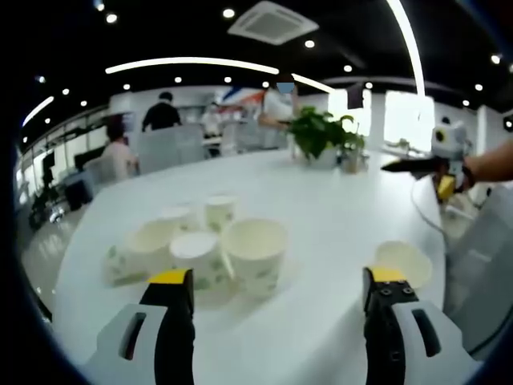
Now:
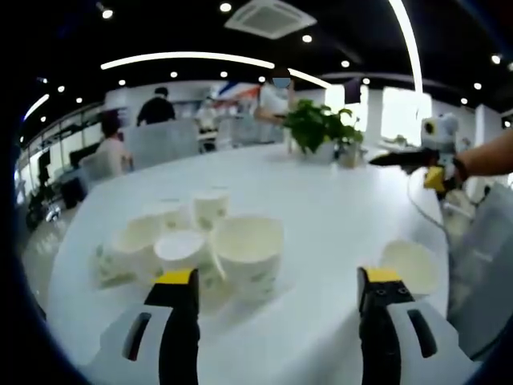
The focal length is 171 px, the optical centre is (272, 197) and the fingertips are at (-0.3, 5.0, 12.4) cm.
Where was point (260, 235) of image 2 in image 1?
[266, 237]
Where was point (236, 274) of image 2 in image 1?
[243, 272]
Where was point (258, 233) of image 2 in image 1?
[264, 234]
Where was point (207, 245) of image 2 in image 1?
[218, 245]
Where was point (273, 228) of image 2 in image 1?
[278, 230]
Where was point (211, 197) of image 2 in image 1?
[220, 202]
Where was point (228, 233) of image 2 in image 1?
[237, 234]
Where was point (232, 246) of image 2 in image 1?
[241, 246]
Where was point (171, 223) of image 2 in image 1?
[184, 226]
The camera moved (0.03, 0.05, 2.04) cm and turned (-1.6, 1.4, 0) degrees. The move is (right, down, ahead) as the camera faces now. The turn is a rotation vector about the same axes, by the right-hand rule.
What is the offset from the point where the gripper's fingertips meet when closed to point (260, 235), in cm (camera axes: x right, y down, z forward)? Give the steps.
Same point in image 1: (266, 237)
Lens distortion: small
Without the rotation = (266, 237) rotated by (1.6, -1.4, 0) degrees = (262, 232)
Parallax in y = 232 − 235 = -3 px, too small to triangulate
Depth by eye ≈ 16.0 cm
Right of the camera ≈ -1.2 cm
Down from the camera ≈ 3.7 cm
Offset = (right, down, depth) − fingertips = (-1.2, 3.7, 16.0) − (-0.3, 5.0, 12.4) = (-0.9, -1.3, 3.6) cm
Is that point where the fingertips would close? no
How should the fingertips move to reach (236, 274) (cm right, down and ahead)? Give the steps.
Same point in image 1: (243, 272)
Lens distortion: small
Without the rotation = (243, 272) rotated by (1.6, -1.4, 0) degrees = (239, 267)
Parallax in y = 267 − 274 = -7 px, too small to triangulate
Depth by eye ≈ 13.7 cm
Right of the camera ≈ -3.2 cm
Down from the camera ≈ 6.8 cm
Offset = (right, down, depth) − fingertips = (-3.2, 6.8, 13.7) − (-0.3, 5.0, 12.4) = (-2.9, 1.8, 1.3) cm
Is that point where the fingertips would close? maybe
